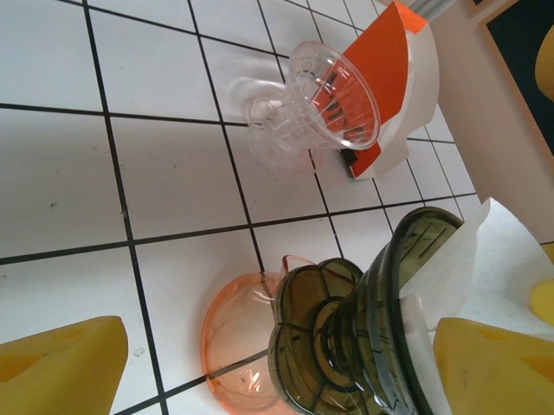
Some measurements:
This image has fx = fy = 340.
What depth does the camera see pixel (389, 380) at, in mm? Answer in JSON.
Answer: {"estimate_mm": 120}
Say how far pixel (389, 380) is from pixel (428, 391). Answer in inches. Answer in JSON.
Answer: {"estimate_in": 0.6}
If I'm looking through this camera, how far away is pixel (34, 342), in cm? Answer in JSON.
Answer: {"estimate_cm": 7.4}
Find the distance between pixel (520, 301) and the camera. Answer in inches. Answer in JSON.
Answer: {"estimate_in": 5.7}
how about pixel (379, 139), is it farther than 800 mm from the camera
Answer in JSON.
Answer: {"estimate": false}
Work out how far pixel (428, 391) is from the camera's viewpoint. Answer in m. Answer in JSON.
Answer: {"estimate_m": 0.106}
